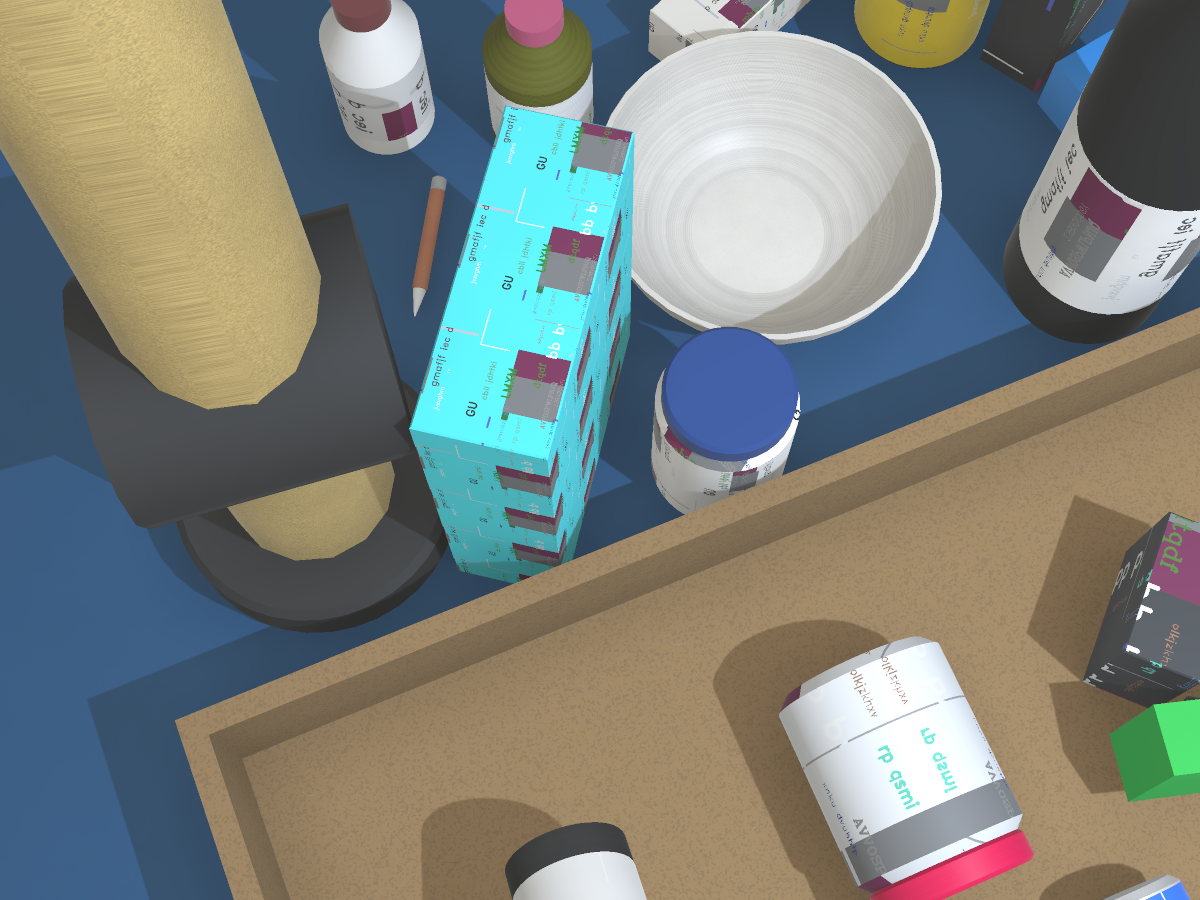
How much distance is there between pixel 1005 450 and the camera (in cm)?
87.1

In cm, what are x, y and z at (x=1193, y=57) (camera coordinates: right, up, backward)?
(24.1, 16.0, -66.5)

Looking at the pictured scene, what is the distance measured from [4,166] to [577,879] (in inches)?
20.92

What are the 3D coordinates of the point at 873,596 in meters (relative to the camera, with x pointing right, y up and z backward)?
(0.141, -0.076, -0.845)

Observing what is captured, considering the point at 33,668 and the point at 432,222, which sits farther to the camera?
the point at 432,222

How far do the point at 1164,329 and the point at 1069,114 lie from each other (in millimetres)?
167

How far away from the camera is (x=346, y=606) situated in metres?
0.814

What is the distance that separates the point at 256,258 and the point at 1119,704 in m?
0.498

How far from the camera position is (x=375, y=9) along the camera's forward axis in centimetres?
83.1

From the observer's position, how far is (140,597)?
851mm

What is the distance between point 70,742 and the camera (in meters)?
0.827

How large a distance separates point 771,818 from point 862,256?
30.8 cm

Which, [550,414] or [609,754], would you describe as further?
[609,754]

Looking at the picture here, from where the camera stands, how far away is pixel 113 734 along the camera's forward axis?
0.828m

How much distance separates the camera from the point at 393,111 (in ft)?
2.938

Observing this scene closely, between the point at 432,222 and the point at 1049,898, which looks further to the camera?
the point at 432,222

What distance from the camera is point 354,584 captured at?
32.15 inches

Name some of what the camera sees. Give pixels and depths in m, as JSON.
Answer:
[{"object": "box", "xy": [530, 345], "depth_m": 0.661}, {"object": "jar", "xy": [905, 774], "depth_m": 0.733}]
